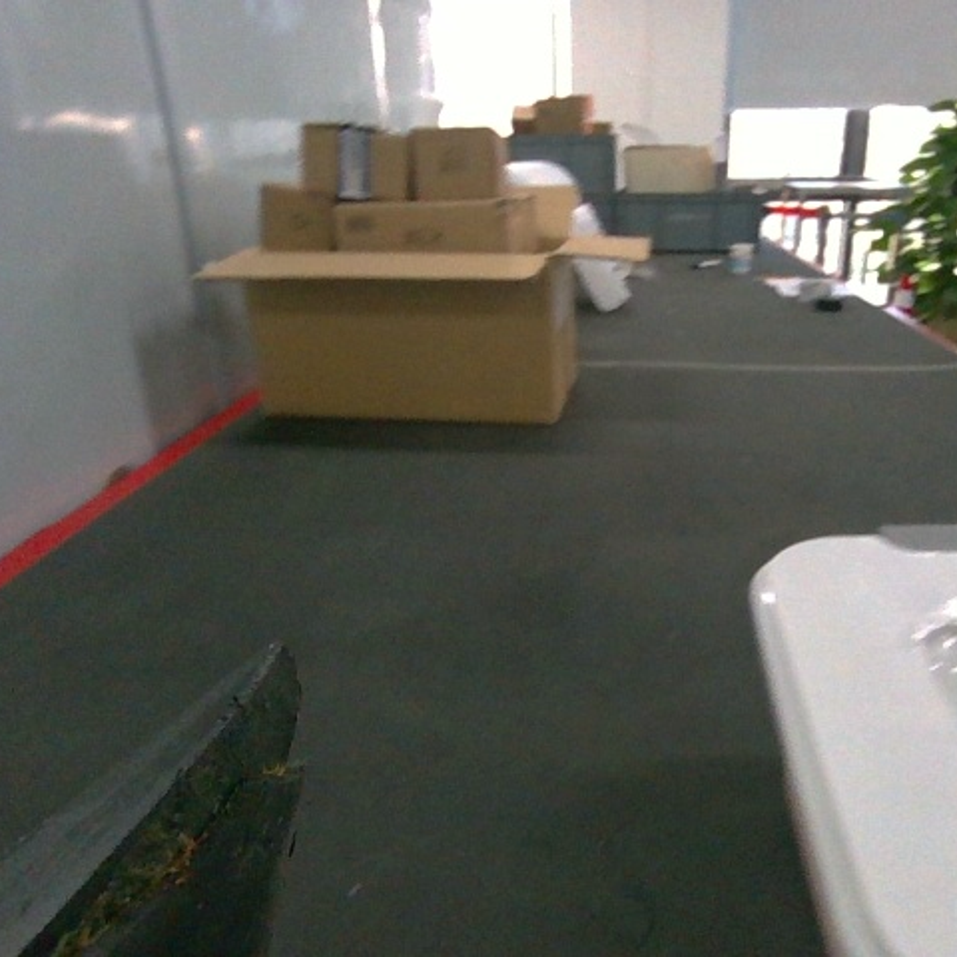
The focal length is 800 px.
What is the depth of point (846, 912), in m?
0.268
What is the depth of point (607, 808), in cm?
50.8
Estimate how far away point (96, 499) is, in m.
0.974
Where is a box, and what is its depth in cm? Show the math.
Position in the image: (461, 164)
Opposite edges: (413, 164), (505, 164)
Apparent size = 505 − 413 = 92 px
Actual size ≈ 13.3 cm
Distance from the camera = focal length × actual size ÷ apparent size = 800 × 13.3 ÷ 92 = 115.7 cm
